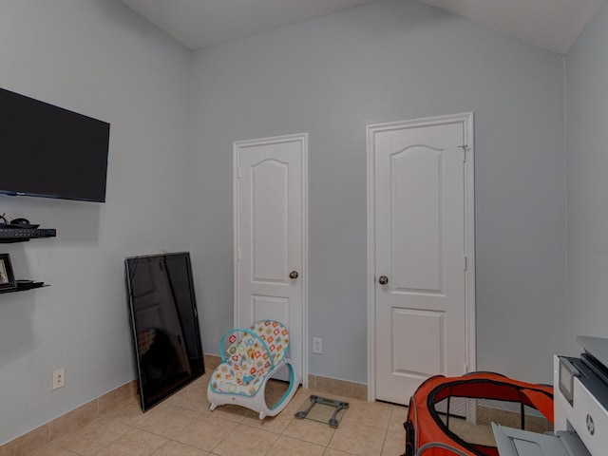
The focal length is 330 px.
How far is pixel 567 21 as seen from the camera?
5.76 feet

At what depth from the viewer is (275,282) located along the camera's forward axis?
2.78 m

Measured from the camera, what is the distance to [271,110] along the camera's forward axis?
2811 mm

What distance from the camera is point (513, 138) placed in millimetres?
2119

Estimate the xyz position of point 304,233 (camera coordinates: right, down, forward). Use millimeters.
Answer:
(4, 43, 2668)

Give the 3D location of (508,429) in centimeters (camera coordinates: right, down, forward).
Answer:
(62, 61, 98)

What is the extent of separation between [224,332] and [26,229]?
1755 mm

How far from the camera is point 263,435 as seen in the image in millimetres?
2080

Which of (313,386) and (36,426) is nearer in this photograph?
(36,426)

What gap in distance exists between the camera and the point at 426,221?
2316mm

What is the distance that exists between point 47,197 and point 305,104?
74.1 inches

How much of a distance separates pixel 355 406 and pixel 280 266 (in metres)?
1.20

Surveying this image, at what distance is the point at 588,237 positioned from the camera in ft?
5.62

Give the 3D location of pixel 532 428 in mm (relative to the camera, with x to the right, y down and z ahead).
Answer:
(1066, 937, 1521)

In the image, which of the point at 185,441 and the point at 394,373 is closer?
the point at 185,441

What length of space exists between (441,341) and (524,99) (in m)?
1.70

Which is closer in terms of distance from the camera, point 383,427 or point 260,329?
point 383,427

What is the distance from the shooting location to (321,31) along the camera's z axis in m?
2.64

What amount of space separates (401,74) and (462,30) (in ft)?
1.52

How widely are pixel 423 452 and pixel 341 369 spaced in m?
1.40

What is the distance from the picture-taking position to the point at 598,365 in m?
0.93
